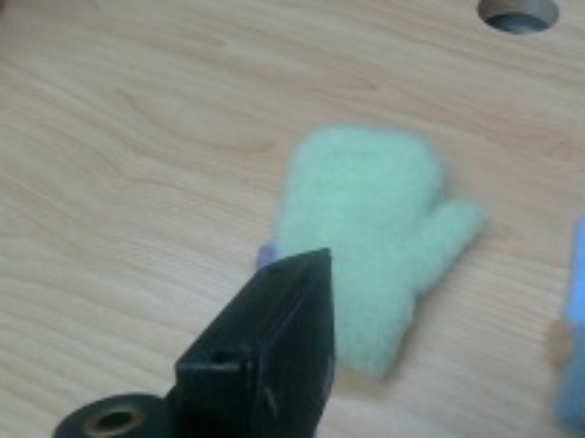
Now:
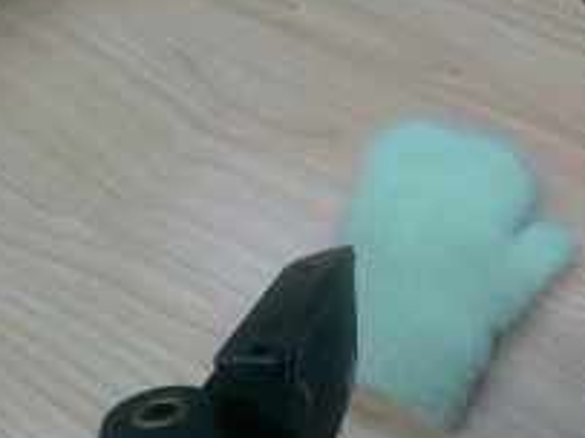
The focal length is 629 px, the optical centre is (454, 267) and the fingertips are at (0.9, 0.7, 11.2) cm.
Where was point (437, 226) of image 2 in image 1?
[360, 211]
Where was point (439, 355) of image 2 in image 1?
[368, 315]
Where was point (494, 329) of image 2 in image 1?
[415, 291]
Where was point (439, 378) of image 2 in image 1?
[369, 333]
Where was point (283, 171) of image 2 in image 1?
[222, 183]
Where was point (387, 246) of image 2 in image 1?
[318, 232]
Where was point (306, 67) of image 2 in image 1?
[237, 94]
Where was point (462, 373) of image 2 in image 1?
[390, 328]
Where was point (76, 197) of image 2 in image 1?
[31, 222]
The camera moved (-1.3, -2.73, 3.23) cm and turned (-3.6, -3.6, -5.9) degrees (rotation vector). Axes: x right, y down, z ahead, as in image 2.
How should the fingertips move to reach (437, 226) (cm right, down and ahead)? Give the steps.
In image 1: (360, 211)
Lens distortion: small
With the camera's turn undone = (360, 211) rotated by (3.6, 3.6, 5.9) degrees = (408, 164)
Parallax in y = 164 - 226 = -62 px
Pixels from centre = 164 - 267 = -103 px
Depth = (focal length * move down - pixels from centre * move ahead) / parallax = (629 * (-2.73) - (-103) * 3.23) / (-62) = (-1717.17 - (-332.69)) / (-62) = -1384.48 / (-62) = 22.3 cm
Right of the camera = (x - centre x) * depth / focal length = (437 - 454) * 22.3 / 629 = -0.6 cm
Down from the camera = (y - centre y) * depth / focal length = (226 - 267) * 22.3 / 629 = -1.5 cm
Offset = (right, down, depth) - fingertips = (-0.6, -1.5, 22.3) - (0.9, 0.7, 11.2) = (-1.5, -2.2, 11.1) cm
Between the fingers? no
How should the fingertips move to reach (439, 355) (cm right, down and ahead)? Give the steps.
In image 1: (368, 315)
Lens distortion: small
With the camera's turn undone = (368, 315) rotated by (3.6, 3.6, 5.9) degrees = (406, 268)
Parallax in y = 268 - 355 = -87 px
Pixels from centre = 268 - 267 = 1 px
Depth = (focal length * move down - pixels from centre * move ahead) / parallax = (629 * (-2.73) - 1 * 3.23) / (-87) = (-1717.17 - 3.23) / (-87) = -1720.4 / (-87) = 19.8 cm
Right of the camera = (x - centre x) * depth / focal length = (439 - 454) * 19.8 / 629 = -0.5 cm
Down from the camera = (y - centre y) * depth / focal length = (355 - 267) * 19.8 / 629 = 2.8 cm
Offset = (right, down, depth) - fingertips = (-0.5, 2.8, 19.8) - (0.9, 0.7, 11.2) = (-1.4, 2.1, 8.6) cm
Between the fingers? no
